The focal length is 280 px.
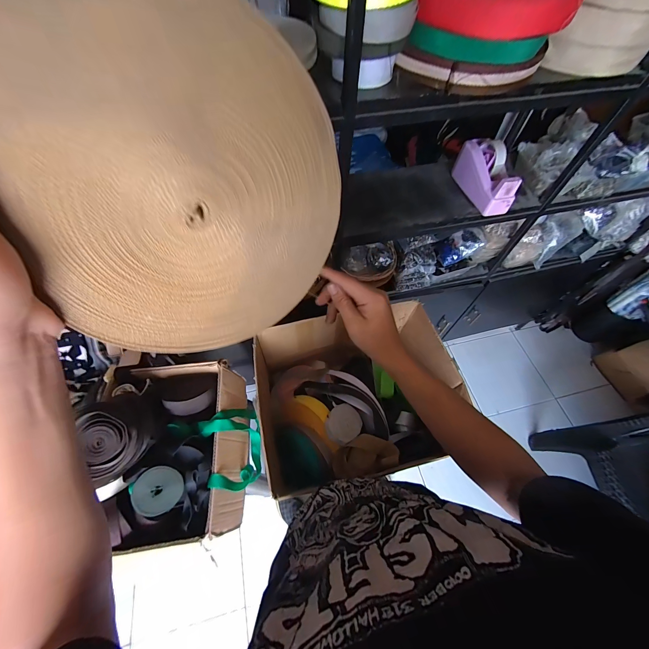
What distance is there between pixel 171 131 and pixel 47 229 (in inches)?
3.62

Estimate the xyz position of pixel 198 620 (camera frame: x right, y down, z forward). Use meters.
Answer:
(-0.450, 1.060, 1.000)

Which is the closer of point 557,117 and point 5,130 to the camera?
point 5,130

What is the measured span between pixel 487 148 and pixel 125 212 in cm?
83.3

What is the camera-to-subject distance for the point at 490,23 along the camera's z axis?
0.434 m

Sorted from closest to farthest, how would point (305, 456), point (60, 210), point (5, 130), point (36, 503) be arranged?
point (5, 130) → point (60, 210) → point (36, 503) → point (305, 456)

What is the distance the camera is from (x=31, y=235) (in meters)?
0.161

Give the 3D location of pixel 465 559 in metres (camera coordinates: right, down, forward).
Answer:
(0.099, 0.164, 0.195)

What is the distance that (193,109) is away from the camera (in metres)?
0.164

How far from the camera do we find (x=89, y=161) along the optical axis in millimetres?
158

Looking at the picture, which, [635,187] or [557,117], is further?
[557,117]

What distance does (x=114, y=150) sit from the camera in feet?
0.523

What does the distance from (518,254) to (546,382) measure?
0.989 m

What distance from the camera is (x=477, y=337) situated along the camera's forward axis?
1.643 metres

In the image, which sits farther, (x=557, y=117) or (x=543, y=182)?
(x=557, y=117)

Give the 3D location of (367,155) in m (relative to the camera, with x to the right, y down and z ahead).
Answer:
(0.351, -1.392, 2.301)

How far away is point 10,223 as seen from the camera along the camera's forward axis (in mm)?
153

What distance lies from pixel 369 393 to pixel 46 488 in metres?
0.633

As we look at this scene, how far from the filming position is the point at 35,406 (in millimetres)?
174

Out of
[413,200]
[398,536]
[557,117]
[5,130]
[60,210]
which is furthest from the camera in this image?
[557,117]

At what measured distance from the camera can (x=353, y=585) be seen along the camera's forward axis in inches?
8.16

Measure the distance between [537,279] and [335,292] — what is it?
1463 millimetres

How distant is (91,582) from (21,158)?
0.987 ft
